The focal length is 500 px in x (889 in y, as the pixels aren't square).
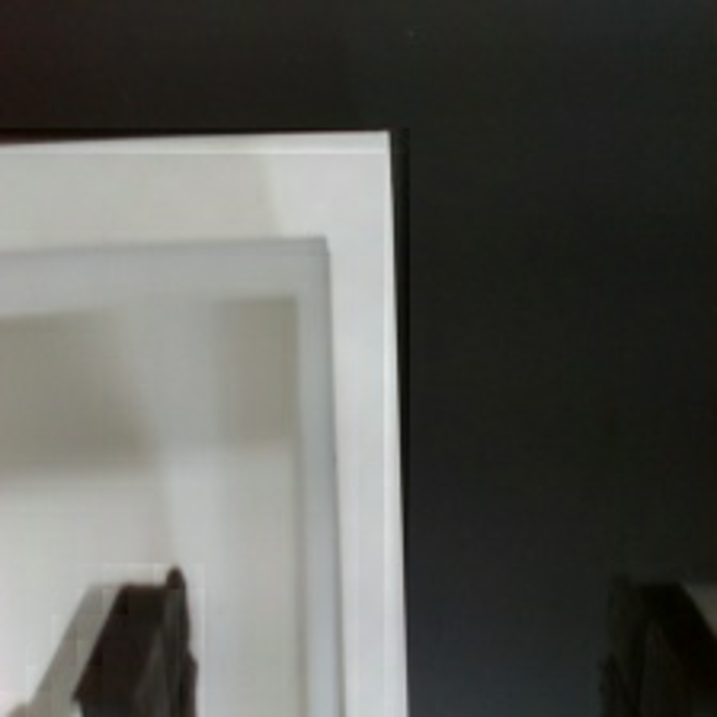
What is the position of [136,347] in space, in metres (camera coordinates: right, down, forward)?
(-0.078, -0.001, 0.173)

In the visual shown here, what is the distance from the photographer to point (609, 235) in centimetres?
20.4

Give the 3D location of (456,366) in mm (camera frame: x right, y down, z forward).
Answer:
(36, 3, 194)

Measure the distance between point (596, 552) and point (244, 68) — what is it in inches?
6.85

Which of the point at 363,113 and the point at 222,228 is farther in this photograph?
the point at 363,113

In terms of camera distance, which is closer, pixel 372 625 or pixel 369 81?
pixel 372 625

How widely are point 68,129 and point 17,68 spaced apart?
18 mm

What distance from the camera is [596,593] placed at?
210mm

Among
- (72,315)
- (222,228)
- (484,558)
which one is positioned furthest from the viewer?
(484,558)

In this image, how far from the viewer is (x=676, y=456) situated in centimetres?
21.4

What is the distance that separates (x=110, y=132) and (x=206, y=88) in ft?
0.105

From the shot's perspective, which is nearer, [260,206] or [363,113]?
[260,206]

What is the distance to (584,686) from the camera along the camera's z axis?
21.1 centimetres

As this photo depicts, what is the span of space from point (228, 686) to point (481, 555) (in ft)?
0.327

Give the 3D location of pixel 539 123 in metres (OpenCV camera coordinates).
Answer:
(0.068, -0.050, 0.197)

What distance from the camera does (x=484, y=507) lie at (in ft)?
0.653

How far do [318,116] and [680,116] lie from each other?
5.84 inches

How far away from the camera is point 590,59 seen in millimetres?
200

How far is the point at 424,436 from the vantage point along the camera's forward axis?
0.193 m

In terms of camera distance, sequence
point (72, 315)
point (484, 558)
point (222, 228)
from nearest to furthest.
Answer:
point (222, 228) < point (72, 315) < point (484, 558)

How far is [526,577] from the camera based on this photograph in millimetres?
204

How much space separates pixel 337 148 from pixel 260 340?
52mm

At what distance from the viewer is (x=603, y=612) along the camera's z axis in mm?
211
